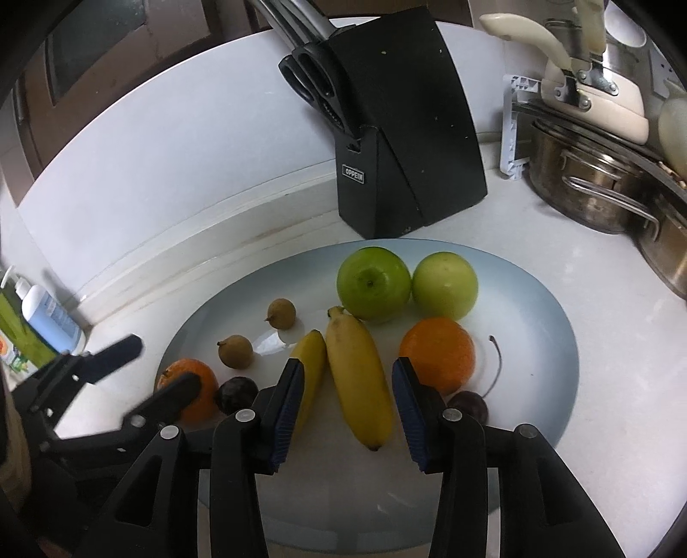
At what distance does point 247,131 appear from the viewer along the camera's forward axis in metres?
0.24

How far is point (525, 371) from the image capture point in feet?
0.46

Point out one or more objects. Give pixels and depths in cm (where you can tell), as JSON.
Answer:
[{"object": "black knife block", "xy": [399, 141], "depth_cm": 19.1}, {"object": "blue-white bottle", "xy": [47, 317]}, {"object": "pale blue plate", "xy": [536, 317], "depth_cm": 15.4}]

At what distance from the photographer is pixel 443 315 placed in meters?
0.17

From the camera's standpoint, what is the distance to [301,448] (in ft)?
0.46

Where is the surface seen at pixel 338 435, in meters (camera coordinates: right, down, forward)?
(-0.005, 0.084, 0.143)

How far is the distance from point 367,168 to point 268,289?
13.8 cm

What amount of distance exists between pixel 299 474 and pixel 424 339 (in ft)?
0.35

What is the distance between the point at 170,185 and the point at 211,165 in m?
0.06

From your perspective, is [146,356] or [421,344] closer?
[421,344]

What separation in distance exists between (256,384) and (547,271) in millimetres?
273

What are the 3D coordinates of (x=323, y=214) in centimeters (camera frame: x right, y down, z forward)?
(-3.0, -10.2, 32.5)

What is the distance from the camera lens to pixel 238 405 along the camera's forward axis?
0.15 m

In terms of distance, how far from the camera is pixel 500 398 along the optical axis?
0.14 m

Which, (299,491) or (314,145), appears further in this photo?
(314,145)

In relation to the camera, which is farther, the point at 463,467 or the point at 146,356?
the point at 146,356

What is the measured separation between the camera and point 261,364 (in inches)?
7.37

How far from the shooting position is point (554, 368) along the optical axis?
0.13m
